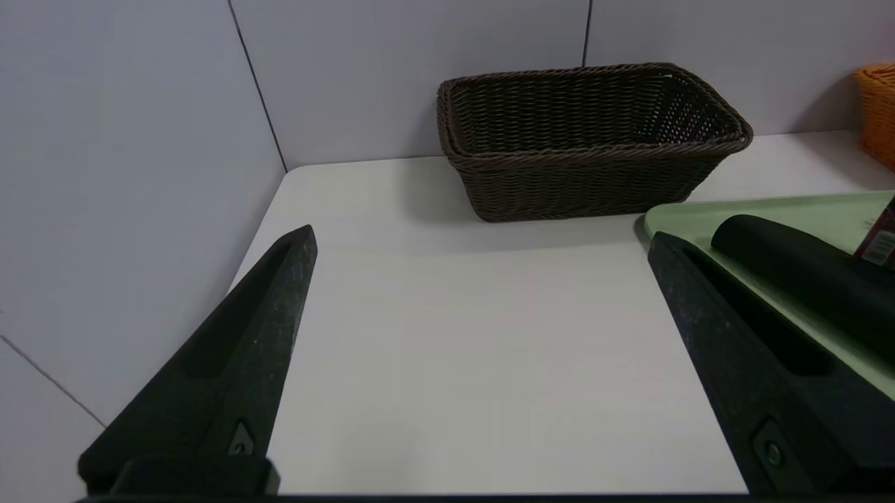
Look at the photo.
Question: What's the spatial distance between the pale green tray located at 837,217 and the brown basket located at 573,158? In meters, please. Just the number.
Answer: 0.303

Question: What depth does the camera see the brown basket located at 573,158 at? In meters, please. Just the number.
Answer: 0.407

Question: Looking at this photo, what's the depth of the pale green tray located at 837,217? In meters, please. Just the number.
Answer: 0.465

